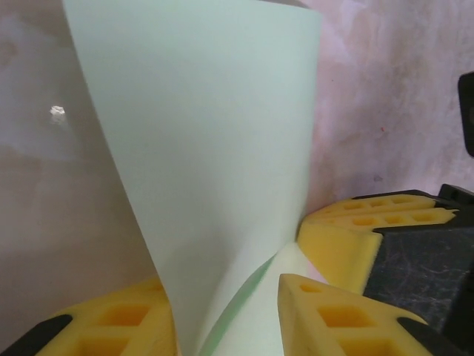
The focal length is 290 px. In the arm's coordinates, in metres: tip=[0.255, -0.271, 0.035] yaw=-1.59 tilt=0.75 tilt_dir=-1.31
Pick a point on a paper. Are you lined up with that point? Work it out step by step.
Paper: pixel (207, 133)
Spot straight below the gripper: (210, 270)
Error right in the image ≈ 0.002 m
Error up in the image ≈ 0.047 m
Image right, in the arm's axes = (cos(yaw), sin(yaw)) = (cos(-1.59), sin(-1.59)) = (-0.019, -1.000)
Image up, in the arm's axes = (-sin(yaw), cos(yaw)) = (1.000, -0.019)
Move = error right * image right + error up * image up = 0.002 * (-0.019, -1.000) + 0.047 * (1.000, -0.019) = (0.047, -0.003) m
Goal = tip + move = (0.255, -0.271) + (0.047, -0.003) = (0.302, -0.274) m
Distance to move = sqrt(0.047^2 + (-0.003)^2) = 0.047 m
Lined up (within 0.02 m)? 0.047 >= 0.02, so no
